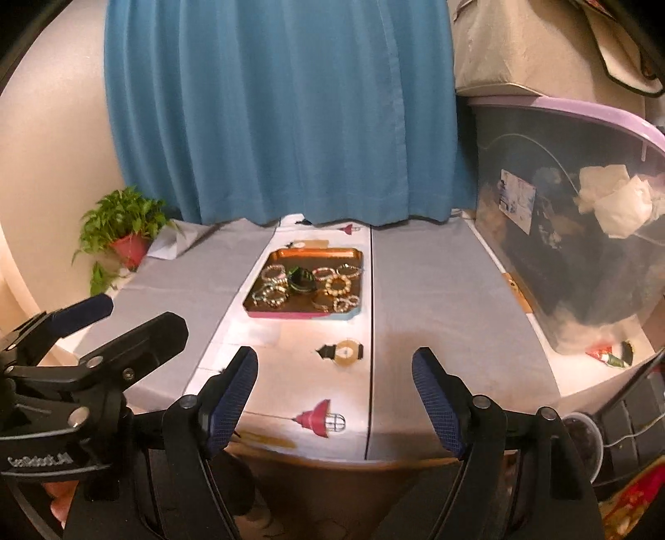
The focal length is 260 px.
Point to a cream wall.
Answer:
(50, 165)

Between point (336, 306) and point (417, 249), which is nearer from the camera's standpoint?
point (336, 306)

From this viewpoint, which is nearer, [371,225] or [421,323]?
[421,323]

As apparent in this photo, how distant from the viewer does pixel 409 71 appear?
50.7 cm

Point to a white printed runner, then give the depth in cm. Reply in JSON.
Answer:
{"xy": [299, 374], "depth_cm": 39.8}

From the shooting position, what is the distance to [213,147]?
72.0 cm

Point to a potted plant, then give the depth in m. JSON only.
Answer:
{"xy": [124, 232], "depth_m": 0.668}

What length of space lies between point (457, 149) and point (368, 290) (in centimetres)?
53.7

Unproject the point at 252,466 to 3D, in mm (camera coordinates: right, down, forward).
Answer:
(-276, 631, 669)

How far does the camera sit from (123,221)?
0.64 meters

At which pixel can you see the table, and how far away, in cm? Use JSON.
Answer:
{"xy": [449, 290], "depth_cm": 52.3}

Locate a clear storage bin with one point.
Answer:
(582, 232)

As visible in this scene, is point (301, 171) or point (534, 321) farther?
point (301, 171)

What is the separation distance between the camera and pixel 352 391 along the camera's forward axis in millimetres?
365

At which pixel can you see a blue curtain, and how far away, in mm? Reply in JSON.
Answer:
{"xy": [282, 111], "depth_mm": 650}

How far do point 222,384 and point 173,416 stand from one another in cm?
2.4

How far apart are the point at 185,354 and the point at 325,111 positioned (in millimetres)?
701

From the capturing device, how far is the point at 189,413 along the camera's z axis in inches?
2.72

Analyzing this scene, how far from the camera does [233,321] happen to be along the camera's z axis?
0.51 m

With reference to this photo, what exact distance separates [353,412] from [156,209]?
87.0 cm

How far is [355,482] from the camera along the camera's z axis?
0.62 meters

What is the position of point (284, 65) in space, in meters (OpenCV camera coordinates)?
(-0.142, -0.630, 0.540)

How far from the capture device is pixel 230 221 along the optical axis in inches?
36.75
